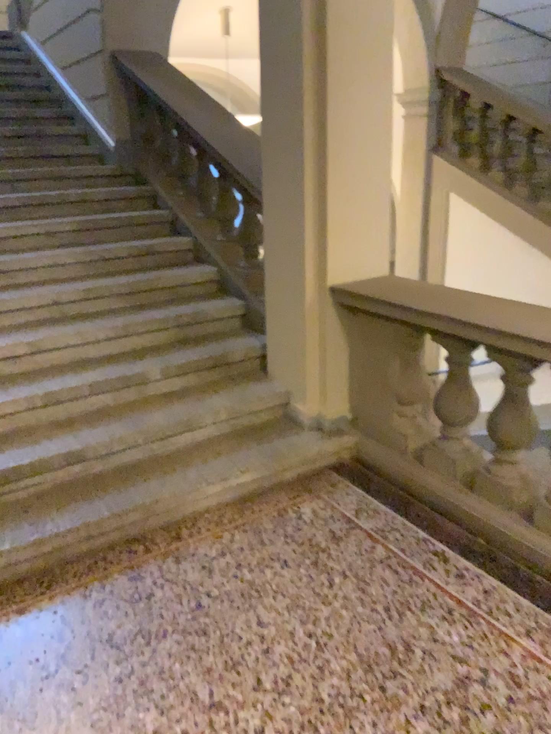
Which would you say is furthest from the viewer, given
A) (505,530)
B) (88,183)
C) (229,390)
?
(88,183)

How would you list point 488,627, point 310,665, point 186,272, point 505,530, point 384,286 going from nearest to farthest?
1. point 310,665
2. point 488,627
3. point 505,530
4. point 384,286
5. point 186,272

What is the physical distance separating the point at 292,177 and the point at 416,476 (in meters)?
1.43

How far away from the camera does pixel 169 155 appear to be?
453cm

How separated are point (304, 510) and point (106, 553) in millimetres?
825

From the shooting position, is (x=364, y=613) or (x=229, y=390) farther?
(x=229, y=390)

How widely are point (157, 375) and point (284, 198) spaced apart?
1078 mm

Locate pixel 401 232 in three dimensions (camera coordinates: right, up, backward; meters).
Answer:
(0.60, 0.60, -2.91)

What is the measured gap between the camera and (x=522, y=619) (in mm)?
1995

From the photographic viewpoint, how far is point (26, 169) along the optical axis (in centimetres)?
455

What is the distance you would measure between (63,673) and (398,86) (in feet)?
8.52

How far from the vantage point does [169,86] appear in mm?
4164

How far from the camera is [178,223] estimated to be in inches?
166

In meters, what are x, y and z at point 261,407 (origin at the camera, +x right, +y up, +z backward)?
(-0.06, -0.24, -3.03)

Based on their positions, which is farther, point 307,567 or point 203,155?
point 203,155

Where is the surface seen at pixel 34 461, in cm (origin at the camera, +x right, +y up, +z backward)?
(-99, -43, -255)

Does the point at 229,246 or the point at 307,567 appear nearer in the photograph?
the point at 307,567

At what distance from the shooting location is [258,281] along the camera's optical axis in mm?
3561

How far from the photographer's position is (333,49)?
248cm

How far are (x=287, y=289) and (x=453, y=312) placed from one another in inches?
37.3

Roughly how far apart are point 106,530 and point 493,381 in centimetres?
158

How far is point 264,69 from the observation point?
2.68 meters

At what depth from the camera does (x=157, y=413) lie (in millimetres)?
2898
